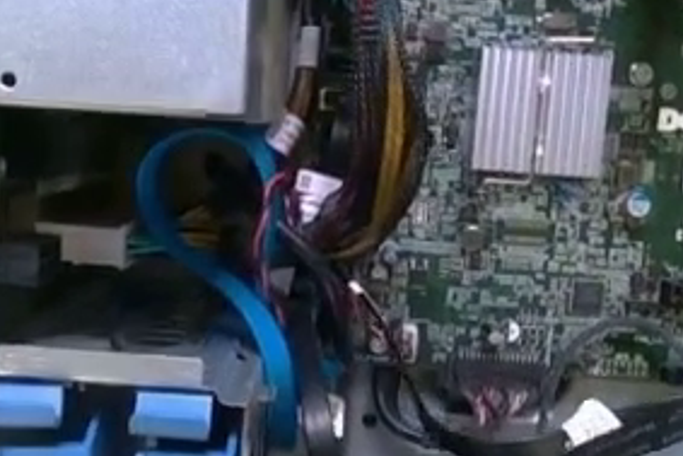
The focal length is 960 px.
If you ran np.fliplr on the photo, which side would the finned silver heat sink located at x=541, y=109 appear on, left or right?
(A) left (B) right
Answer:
A
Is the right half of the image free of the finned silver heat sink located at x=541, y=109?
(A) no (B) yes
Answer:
A
